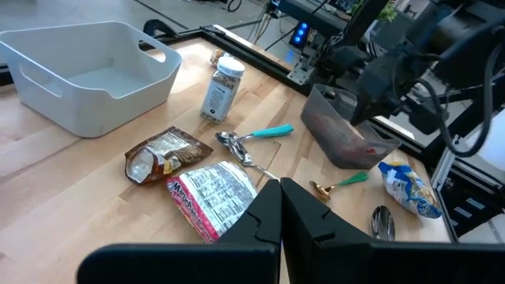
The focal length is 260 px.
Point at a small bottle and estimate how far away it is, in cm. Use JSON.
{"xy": [225, 79], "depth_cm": 40.9}
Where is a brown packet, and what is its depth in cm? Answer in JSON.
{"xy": [172, 150], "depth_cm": 35.2}
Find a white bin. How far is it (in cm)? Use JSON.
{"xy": [90, 81], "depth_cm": 40.9}
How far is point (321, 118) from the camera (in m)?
0.532
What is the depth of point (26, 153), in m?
0.282
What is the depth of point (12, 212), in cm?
23.4
